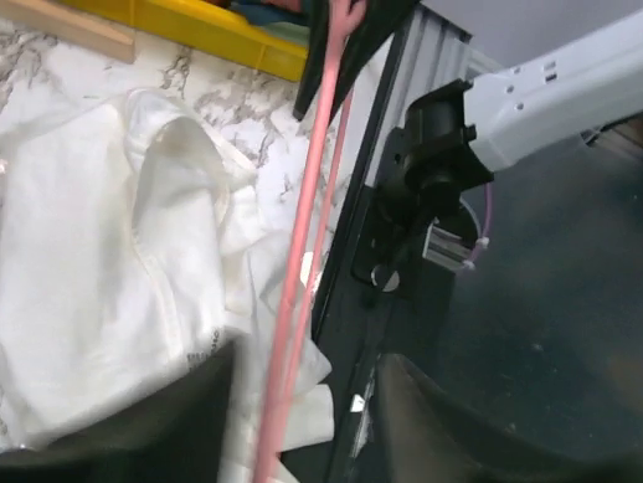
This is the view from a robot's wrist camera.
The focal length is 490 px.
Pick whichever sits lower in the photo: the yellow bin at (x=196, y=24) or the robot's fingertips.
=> The robot's fingertips
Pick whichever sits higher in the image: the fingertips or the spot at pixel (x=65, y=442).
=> The fingertips
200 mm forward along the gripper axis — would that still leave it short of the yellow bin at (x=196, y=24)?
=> Yep
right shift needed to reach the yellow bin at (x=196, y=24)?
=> Nope
